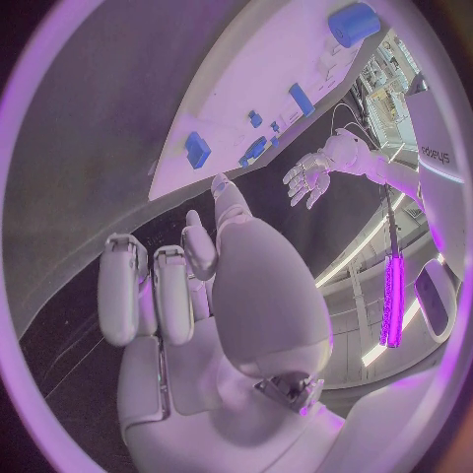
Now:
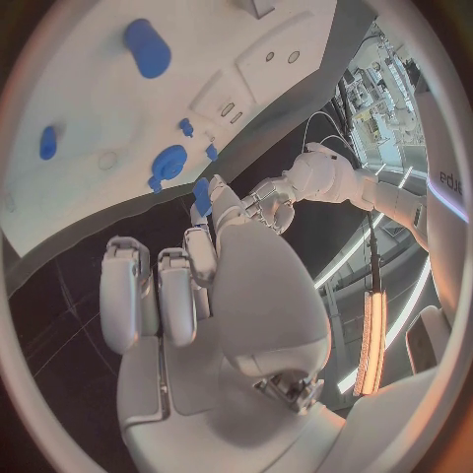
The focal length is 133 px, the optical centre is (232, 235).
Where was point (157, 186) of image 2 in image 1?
[246, 161]
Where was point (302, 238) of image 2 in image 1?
[328, 216]
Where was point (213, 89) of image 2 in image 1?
[294, 104]
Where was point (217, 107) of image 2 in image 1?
[291, 113]
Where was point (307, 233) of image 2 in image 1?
[333, 210]
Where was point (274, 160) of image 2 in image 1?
[304, 144]
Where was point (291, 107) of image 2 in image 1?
[322, 104]
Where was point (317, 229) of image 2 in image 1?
[342, 207]
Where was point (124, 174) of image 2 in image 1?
[235, 149]
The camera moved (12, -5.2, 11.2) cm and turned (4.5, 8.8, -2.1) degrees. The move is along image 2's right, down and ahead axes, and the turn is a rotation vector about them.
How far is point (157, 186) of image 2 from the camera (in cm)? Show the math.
Same point in image 1: (246, 161)
Lens distortion: too large to triangulate
Depth by eye ≈ 20.1 cm
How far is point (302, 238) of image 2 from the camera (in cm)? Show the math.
Same point in image 1: (328, 216)
Lens distortion: too large to triangulate
Depth by eye ≈ 112.0 cm
